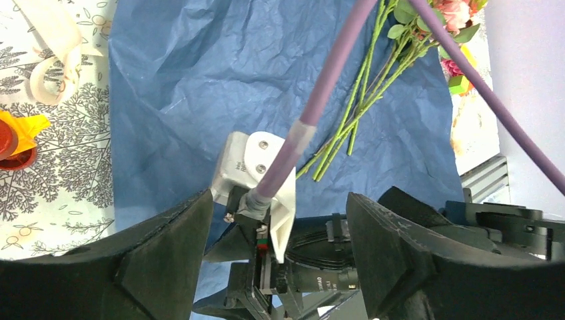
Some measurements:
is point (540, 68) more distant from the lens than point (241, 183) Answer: Yes
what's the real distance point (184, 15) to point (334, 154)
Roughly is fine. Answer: 9 in
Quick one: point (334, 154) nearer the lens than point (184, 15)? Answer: No
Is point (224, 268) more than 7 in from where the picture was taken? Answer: Yes
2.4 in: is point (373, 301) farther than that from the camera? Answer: Yes
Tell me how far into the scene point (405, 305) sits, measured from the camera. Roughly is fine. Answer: 3 in
